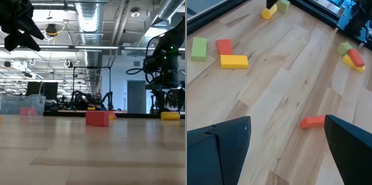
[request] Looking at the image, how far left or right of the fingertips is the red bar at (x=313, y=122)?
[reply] right 7.2 centimetres
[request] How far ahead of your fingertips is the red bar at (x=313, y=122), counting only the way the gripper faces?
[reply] about 20.2 centimetres
